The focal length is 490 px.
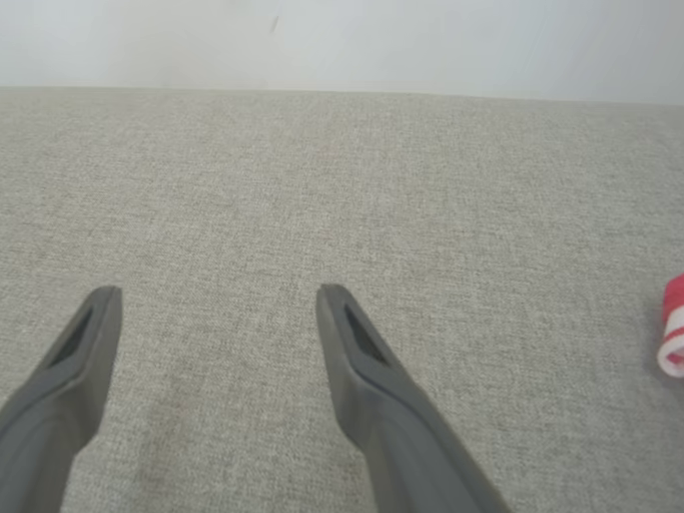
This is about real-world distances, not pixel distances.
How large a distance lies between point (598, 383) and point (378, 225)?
8.7 centimetres

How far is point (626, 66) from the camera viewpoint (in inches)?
17.45

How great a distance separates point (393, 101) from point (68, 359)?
0.903ft

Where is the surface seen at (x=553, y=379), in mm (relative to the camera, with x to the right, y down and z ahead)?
(58, 34, 153)

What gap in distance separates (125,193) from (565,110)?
250mm

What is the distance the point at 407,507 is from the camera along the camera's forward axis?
68mm

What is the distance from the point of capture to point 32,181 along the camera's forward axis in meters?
0.212

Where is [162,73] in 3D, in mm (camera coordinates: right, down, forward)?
(-178, -184, 464)

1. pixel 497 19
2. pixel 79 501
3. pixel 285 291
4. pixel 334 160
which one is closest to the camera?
pixel 79 501

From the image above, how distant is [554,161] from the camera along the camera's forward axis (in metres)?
0.250

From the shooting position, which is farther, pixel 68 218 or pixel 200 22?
pixel 200 22

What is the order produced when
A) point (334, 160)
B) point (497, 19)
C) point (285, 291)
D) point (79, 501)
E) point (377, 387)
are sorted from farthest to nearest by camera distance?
1. point (497, 19)
2. point (334, 160)
3. point (285, 291)
4. point (79, 501)
5. point (377, 387)

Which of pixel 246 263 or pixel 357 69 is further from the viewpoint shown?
pixel 357 69

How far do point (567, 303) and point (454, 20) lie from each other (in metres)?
0.326

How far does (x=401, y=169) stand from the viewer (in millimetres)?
236

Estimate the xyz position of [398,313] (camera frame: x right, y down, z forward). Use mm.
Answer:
(17, 18, 166)

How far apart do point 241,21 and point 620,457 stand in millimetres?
423

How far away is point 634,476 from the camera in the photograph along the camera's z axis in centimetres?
13.4

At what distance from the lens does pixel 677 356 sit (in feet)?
0.494

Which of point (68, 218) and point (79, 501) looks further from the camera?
point (68, 218)

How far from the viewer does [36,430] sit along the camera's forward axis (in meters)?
0.063

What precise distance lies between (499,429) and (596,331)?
0.167 ft

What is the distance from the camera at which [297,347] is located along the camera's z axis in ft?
0.501
